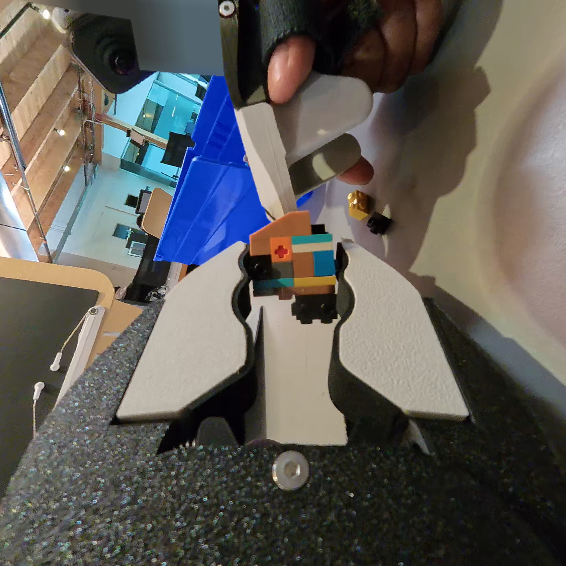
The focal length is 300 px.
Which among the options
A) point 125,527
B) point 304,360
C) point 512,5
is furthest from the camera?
point 304,360

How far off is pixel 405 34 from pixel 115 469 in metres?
0.20

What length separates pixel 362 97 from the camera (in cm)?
12.3

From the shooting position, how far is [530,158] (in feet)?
0.34

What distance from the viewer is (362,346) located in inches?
3.04

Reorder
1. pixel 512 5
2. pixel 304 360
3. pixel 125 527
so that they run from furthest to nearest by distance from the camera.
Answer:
pixel 304 360, pixel 512 5, pixel 125 527

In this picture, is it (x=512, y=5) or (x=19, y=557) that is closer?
(x=19, y=557)

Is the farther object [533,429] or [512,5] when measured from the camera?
[512,5]

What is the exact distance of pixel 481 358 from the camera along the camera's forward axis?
7.3 cm

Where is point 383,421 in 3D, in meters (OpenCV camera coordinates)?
(0.022, 0.030, 0.066)

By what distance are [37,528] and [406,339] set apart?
80 millimetres

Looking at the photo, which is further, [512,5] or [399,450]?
[512,5]

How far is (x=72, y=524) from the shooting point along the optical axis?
0.05 meters

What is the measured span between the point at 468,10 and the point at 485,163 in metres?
0.10

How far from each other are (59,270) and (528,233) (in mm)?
610

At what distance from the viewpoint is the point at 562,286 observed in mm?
90

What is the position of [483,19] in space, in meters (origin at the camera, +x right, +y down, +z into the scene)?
(0.101, -0.132, 0.138)

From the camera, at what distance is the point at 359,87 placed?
0.12 metres

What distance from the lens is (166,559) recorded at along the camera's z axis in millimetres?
44

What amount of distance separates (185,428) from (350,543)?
3.8cm

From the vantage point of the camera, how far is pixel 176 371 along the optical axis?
2.89 inches

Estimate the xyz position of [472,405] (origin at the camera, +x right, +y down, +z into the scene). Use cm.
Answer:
(4.0, 2.6, 6.4)

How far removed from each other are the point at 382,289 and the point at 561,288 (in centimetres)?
5.4
